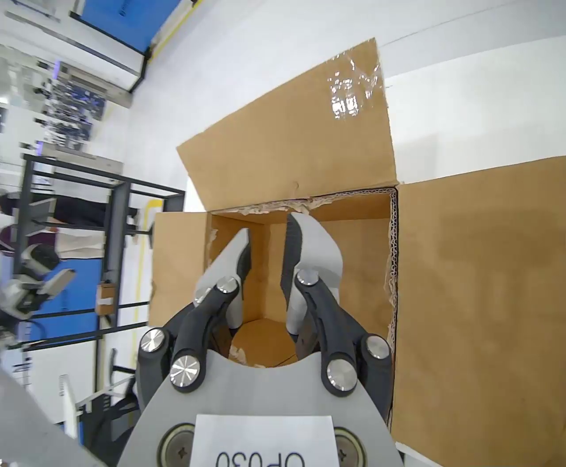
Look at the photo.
Relative to the camera, pixel [138, 152] sits at a depth of 124 inches.
Measured in 3D, the distance from the box located at [477, 265] to pixel [85, 88] is 194 inches.
The camera depth at the box located at [477, 265] is 6 inches.
Along the camera's viewing axis, pixel [318, 20] is 48 inches out.
Pixel [213, 62] is at a depth of 77 inches.
In the comparison between pixel [325, 179] and pixel [403, 179], the closer to the camera is pixel [325, 179].
